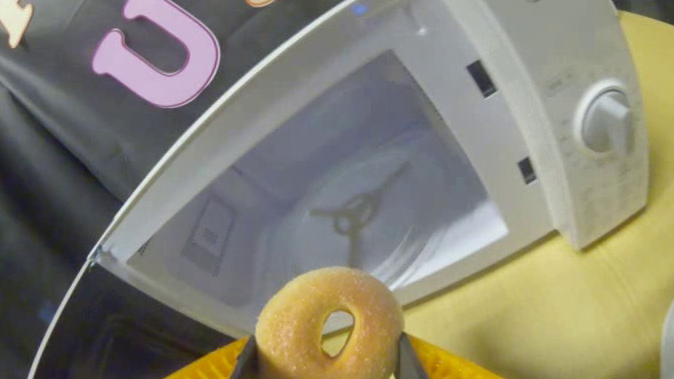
Q1. I'm trying to figure out if the point at [269, 32] or the point at [353, 176] is closer to the camera. Which? Reply in plain English.
A1. Between the point at [269, 32] and the point at [353, 176], the one closer to the camera is the point at [353, 176].

Q2. Say the depth of the point at [177, 135]. In meters, please. Reply in plain English.
A2. The point at [177, 135] is at a depth of 0.64 metres.

Q3. Which object, the point at [388, 159] or the point at [402, 237], has more distance to the camera? Reply in plain English.
A3. Between the point at [388, 159] and the point at [402, 237], the more distant from the lens is the point at [388, 159].

Q4. Can you measure the point at [324, 38] to the point at [402, 237]? In meters, please. Reply in plain English.
A4. From the point at [324, 38] to the point at [402, 237] it is 0.21 metres.

